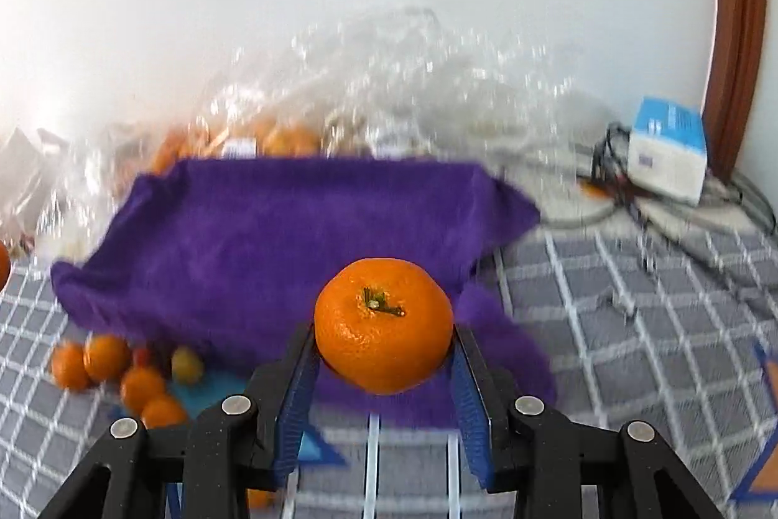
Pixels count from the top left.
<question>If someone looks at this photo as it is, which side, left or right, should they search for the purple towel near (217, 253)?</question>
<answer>Left.</answer>
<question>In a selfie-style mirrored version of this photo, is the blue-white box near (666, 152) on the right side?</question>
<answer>No.</answer>
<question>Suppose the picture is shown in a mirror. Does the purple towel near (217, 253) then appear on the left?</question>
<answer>No.</answer>
